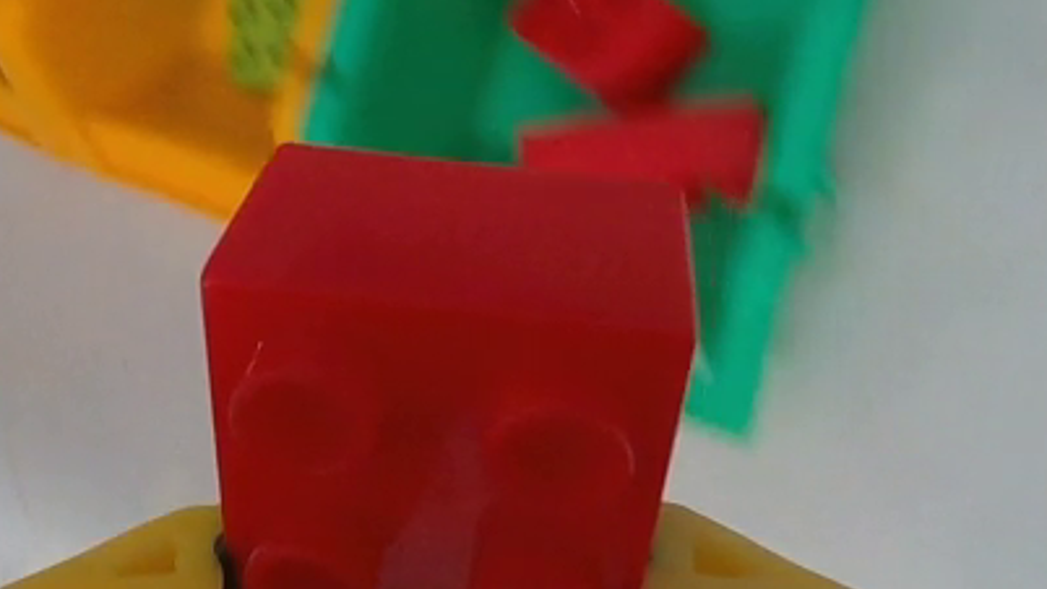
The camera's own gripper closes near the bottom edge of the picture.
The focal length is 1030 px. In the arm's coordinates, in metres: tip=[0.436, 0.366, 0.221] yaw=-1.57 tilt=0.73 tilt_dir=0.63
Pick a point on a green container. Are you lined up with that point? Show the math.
Green container: pixel (730, 360)
Where the gripper would land, going straight down: (429, 569)
Offset right in the picture ≈ -0.002 m
Offset up in the picture ≈ 0.013 m
Picture right, in the arm's axes = (cos(yaw), sin(yaw)) = (cos(-1.57), sin(-1.57)) = (0.001, -1.000)
Picture up, in the arm's axes = (-sin(yaw), cos(yaw)) = (1.000, 0.001)
Move = offset right · picture right + offset up · picture up = -0.002 · (0.001, -1.000) + 0.013 · (1.000, 0.001) = (0.013, 0.002) m
Target = tip + move = (0.436, 0.366) + (0.013, 0.002) = (0.449, 0.368) m
Distance to move = √(0.013² + 0.002²) = 0.013 m
Lined up (within 0.02 m)? 0.013 < 0.02, so yes
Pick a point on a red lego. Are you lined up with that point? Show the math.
Red lego: pixel (449, 441)
Where the gripper would land, going straight down: (429, 569)
Offset right in the picture ≈ 0.014 m
Offset up in the picture ≈ 0.015 m
Picture right, in the arm's axes = (cos(yaw), sin(yaw)) = (cos(-1.57), sin(-1.57)) = (0.001, -1.000)
Picture up, in the arm's axes = (-sin(yaw), cos(yaw)) = (1.000, 0.001)
Move = offset right · picture right + offset up · picture up = 0.014 · (0.001, -1.000) + 0.015 · (1.000, 0.001) = (0.015, -0.014) m
Target = tip + move = (0.436, 0.366) + (0.015, -0.014) = (0.451, 0.352) m
Distance to move = √(0.015² + (-0.014)²) = 0.021 m
Lined up (within 0.02 m)? 0.021 ≥ 0.02, so no
